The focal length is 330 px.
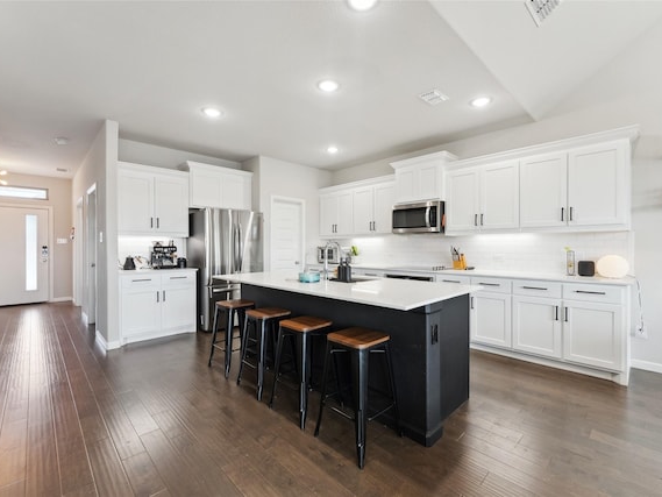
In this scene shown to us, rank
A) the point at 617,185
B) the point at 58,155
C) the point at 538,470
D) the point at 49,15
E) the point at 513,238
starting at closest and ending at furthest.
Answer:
the point at 538,470 < the point at 49,15 < the point at 617,185 < the point at 513,238 < the point at 58,155

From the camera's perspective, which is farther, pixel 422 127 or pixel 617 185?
pixel 422 127

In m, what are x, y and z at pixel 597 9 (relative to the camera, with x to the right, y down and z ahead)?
(2.27, -2.03, 2.77)

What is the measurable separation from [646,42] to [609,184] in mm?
1494

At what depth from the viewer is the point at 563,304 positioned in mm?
3243

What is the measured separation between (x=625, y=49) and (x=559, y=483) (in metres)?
4.09

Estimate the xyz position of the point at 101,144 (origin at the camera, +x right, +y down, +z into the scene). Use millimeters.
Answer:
(-2937, -1329, 4313)

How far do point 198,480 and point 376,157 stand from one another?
16.8ft

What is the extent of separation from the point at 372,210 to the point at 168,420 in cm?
412

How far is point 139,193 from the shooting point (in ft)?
14.8

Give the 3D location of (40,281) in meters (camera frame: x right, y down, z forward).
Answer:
(-6.29, 0.71, 7.30)

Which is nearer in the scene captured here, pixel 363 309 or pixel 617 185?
pixel 363 309

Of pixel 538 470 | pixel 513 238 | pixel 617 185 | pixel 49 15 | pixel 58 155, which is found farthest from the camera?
pixel 58 155

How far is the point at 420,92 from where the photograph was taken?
10.8ft

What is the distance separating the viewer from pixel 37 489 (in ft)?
5.71

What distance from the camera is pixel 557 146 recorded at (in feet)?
11.5

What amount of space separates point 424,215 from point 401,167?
2.77ft

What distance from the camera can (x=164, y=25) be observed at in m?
2.35

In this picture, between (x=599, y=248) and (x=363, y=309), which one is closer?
(x=363, y=309)

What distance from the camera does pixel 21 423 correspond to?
94.5 inches

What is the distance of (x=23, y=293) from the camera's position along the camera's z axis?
7101 mm

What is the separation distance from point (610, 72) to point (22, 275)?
10.4m

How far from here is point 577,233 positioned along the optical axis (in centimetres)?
363
